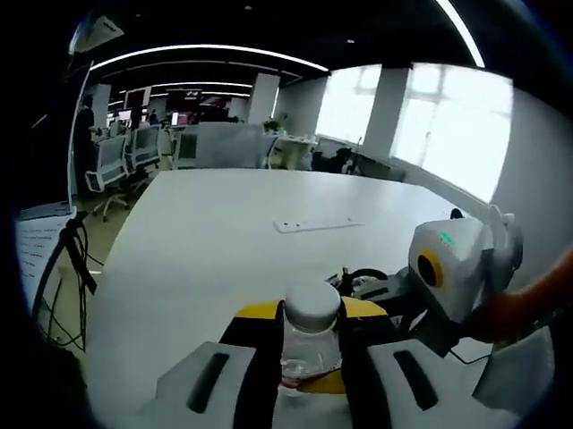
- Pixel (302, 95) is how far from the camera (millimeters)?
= 4580
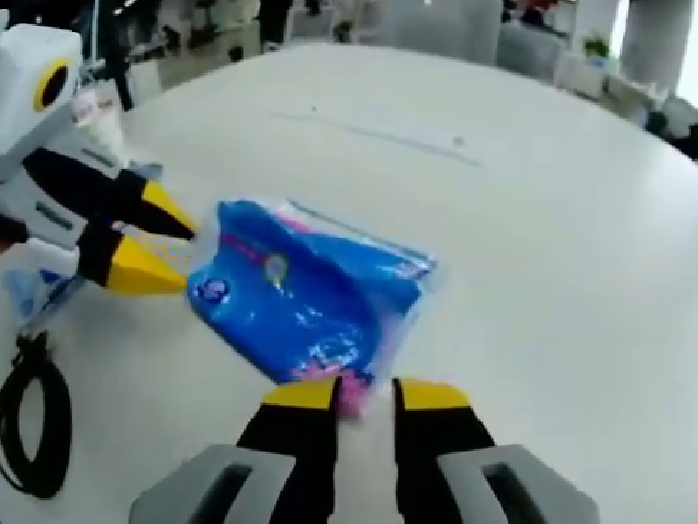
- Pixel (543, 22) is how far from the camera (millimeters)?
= 2912
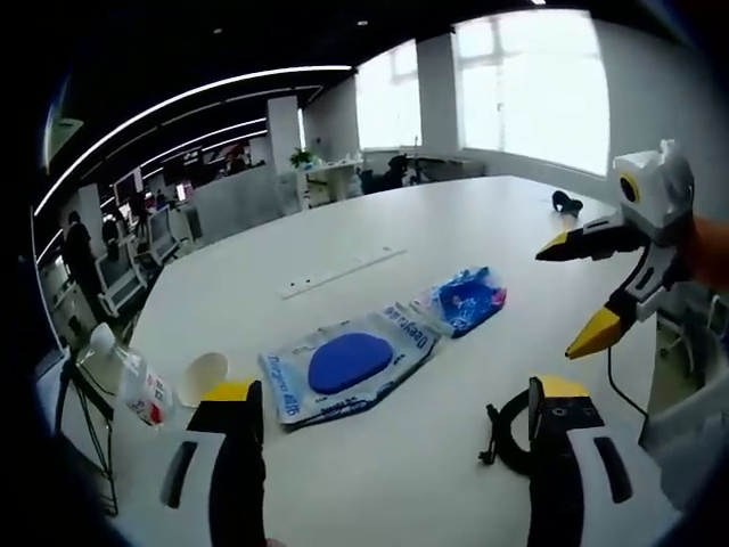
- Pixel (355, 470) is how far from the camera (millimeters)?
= 175
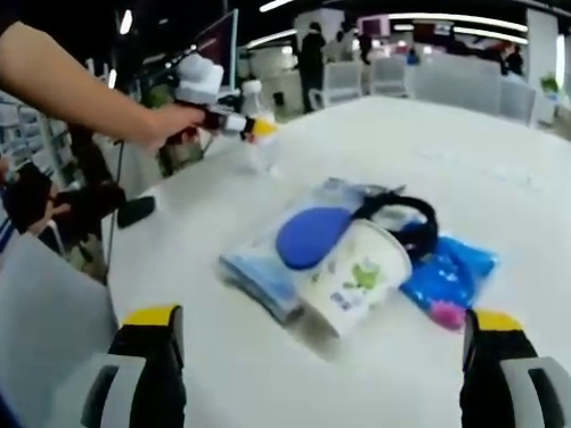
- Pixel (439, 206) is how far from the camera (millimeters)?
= 289
